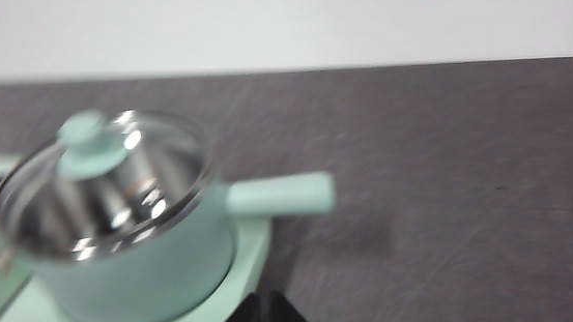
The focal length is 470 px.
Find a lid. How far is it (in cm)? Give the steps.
Position in the image: (116, 179)
Endpoints: (0, 226), (200, 135)
Apparent size = √((200 − 0)² + (226 − 135)²) = 220 px
Physical size ≈ 15.0 cm
Depth = focal length × physical size ÷ apparent size = 470 × 15.0 ÷ 220 = 32.0 cm
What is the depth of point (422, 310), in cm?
37.5
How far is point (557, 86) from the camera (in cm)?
59.3
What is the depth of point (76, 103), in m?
0.785
